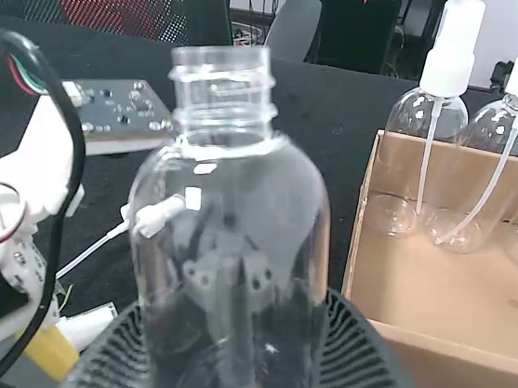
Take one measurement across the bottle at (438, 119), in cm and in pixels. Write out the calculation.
Physical size ≈ 4.0 cm
Edge pixels: (399, 100), (460, 130)
Apparent size = √((460 − 399)² + (130 − 100)²) = 68 px
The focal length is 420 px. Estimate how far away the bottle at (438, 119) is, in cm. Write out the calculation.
Distance = focal length × physical size / apparent size = 420 × 4.0 / 68 = 24.7 cm
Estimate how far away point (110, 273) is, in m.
0.251
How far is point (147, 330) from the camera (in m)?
0.131
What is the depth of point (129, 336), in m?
0.132
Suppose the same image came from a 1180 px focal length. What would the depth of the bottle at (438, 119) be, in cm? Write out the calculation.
Distance = focal length × physical size / apparent size = 1180 × 4.0 / 68 = 69.4 cm
